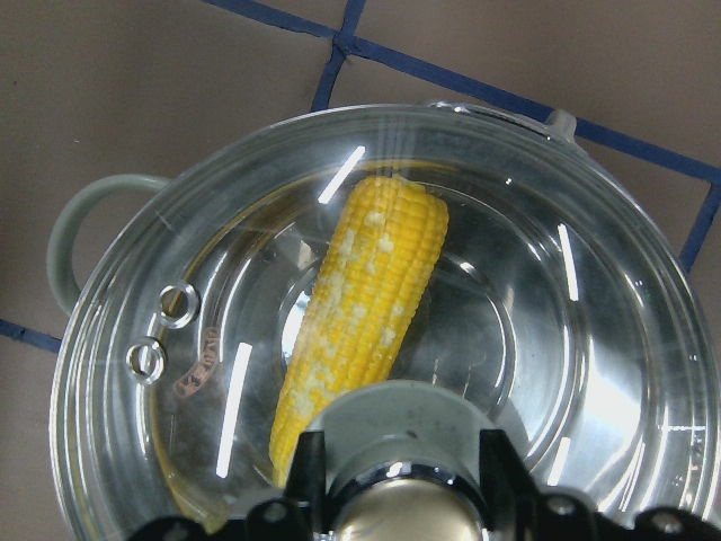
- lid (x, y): (542,337)
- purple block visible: no
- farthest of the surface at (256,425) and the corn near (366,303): the surface at (256,425)
